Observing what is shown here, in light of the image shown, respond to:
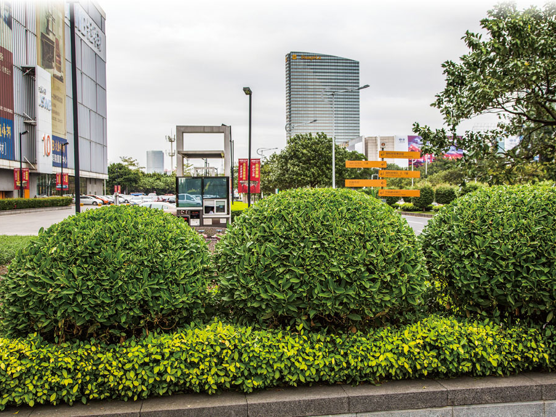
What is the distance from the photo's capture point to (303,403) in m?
3.04

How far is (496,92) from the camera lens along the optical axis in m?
5.98

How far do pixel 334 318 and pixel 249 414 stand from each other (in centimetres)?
94

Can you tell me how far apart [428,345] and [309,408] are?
1003 mm

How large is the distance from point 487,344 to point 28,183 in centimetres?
4728

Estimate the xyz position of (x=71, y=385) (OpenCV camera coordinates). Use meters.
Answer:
(-1.38, 1.19, 3.03)

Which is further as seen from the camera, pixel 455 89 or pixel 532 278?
pixel 455 89

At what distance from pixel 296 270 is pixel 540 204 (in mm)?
2093

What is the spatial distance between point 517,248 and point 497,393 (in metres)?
1.09

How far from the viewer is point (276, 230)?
3.42 meters

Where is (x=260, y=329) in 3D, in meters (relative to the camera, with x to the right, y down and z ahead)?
(-0.14, 0.94, 3.46)

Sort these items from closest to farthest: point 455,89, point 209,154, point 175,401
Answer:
1. point 175,401
2. point 455,89
3. point 209,154

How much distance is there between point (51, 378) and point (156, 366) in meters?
0.69

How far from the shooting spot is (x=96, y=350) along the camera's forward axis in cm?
315

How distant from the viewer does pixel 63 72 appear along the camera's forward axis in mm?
54822

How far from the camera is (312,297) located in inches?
128

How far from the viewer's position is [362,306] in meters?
3.28

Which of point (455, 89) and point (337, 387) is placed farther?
point (455, 89)

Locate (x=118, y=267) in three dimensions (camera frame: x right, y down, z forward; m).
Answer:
(-1.12, 0.41, 3.19)

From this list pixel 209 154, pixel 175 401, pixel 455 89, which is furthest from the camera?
pixel 209 154

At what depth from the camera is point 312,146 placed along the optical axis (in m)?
43.9

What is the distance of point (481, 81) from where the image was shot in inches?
240

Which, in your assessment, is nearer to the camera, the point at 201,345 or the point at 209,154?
the point at 201,345
